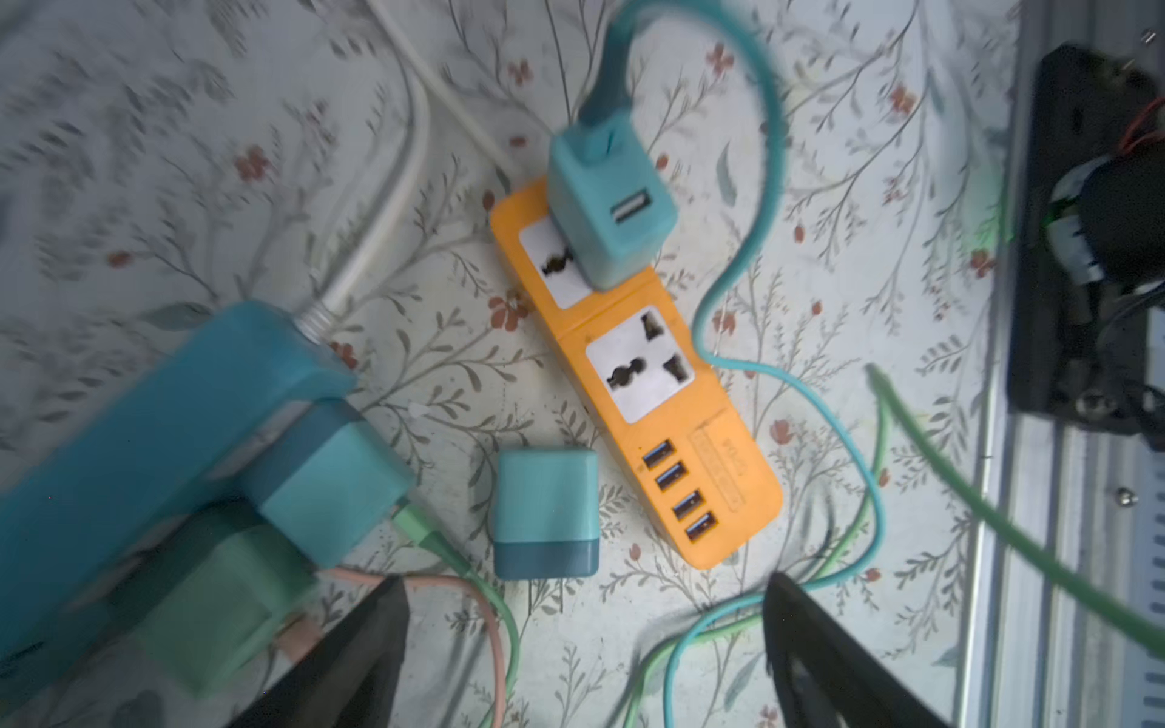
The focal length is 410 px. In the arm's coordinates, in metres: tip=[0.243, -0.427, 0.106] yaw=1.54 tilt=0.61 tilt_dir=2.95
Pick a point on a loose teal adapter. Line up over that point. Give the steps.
Loose teal adapter: pixel (544, 510)
Spot straight below the gripper: (564, 527)
Offset right in the image ≈ -0.008 m
Offset up in the image ≈ 0.006 m
Image right, in the arm's axes = (cos(yaw), sin(yaw)) = (cos(1.54), sin(1.54)) = (0.031, 1.000)
Image up, in the arm's axes = (-sin(yaw), cos(yaw)) = (-1.000, 0.031)
Move = offset right × image right + offset up × image up = -0.008 × (0.031, 1.000) + 0.006 × (-1.000, 0.031) = (-0.006, -0.008) m
Target = tip + move = (0.243, -0.427) + (-0.006, -0.008) = (0.237, -0.435) m
Length of the move = √((-0.006)² + (-0.008)²) = 0.010 m
Lined up before the move (within 0.02 m)? 0.010 < 0.02, so yes
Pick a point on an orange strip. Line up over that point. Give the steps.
Orange strip: pixel (638, 378)
Spot straight below the gripper: (564, 527)
Offset right in the image ≈ 0.028 m
Offset up in the image ≈ 0.053 m
Image right, in the arm's axes = (cos(yaw), sin(yaw)) = (cos(1.54), sin(1.54)) = (0.031, 1.000)
Image up, in the arm's axes = (-sin(yaw), cos(yaw)) = (-1.000, 0.031)
Move = offset right × image right + offset up × image up = 0.028 × (0.031, 1.000) + 0.053 × (-1.000, 0.031) = (-0.052, 0.030) m
Target = tip + move = (0.243, -0.427) + (-0.052, 0.030) = (0.191, -0.397) m
Length of the move = √((-0.052)² + 0.030²) = 0.060 m
Lined up before the move (within 0.02 m)? 0.060 ≥ 0.02, so no
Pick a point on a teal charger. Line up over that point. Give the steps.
Teal charger: pixel (609, 215)
Spot straight below the gripper: (564, 527)
Offset right in the image ≈ 0.008 m
Offset up in the image ≈ 0.092 m
Image right, in the arm's axes = (cos(yaw), sin(yaw)) = (cos(1.54), sin(1.54)) = (0.031, 1.000)
Image up, in the arm's axes = (-sin(yaw), cos(yaw)) = (-1.000, 0.031)
Move = offset right × image right + offset up × image up = 0.008 × (0.031, 1.000) + 0.092 × (-1.000, 0.031) = (-0.092, 0.011) m
Target = tip + move = (0.243, -0.427) + (-0.092, 0.011) = (0.151, -0.416) m
Length of the move = √((-0.092)² + 0.011²) = 0.093 m
Lined up before the move (within 0.02 m)? 0.093 ≥ 0.02, so no
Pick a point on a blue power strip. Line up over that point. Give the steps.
Blue power strip: pixel (156, 410)
Spot straight below the gripper: (564, 527)
Offset right in the image ≈ -0.123 m
Offset up in the image ≈ 0.040 m
Image right, in the arm's axes = (cos(yaw), sin(yaw)) = (cos(1.54), sin(1.54)) = (0.031, 1.000)
Image up, in the arm's axes = (-sin(yaw), cos(yaw)) = (-1.000, 0.031)
Move = offset right × image right + offset up × image up = -0.123 × (0.031, 1.000) + 0.040 × (-1.000, 0.031) = (-0.044, -0.122) m
Target = tip + move = (0.243, -0.427) + (-0.044, -0.122) = (0.199, -0.549) m
Length of the move = √((-0.044)² + (-0.122)²) = 0.130 m
Lined up before the move (within 0.02 m)? 0.130 ≥ 0.02, so no
